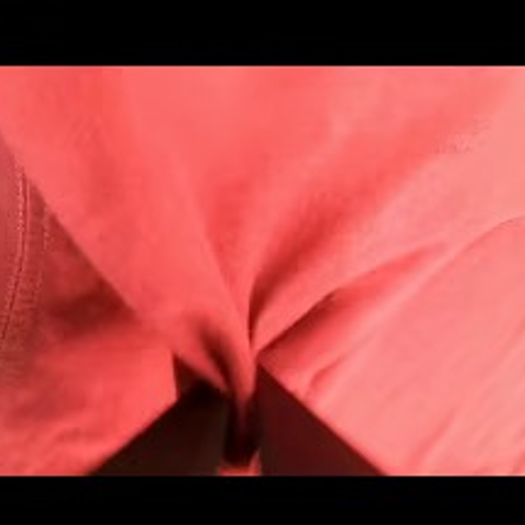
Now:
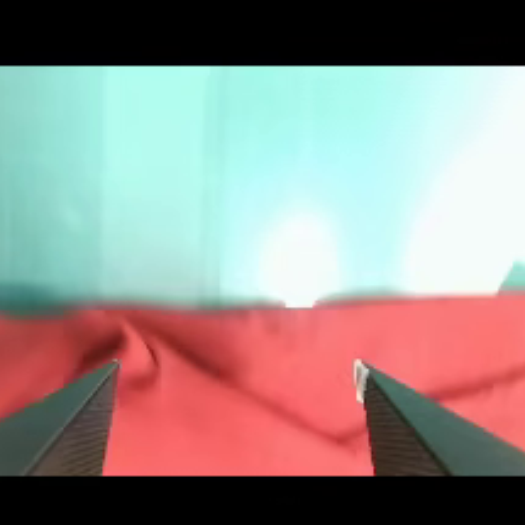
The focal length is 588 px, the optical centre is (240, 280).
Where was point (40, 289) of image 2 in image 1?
out of view
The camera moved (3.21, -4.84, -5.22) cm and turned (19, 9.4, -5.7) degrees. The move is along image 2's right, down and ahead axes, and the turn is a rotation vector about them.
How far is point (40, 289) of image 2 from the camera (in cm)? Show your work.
Same point in image 1: out of view, so can't triangulate
Depth: about 25.3 cm
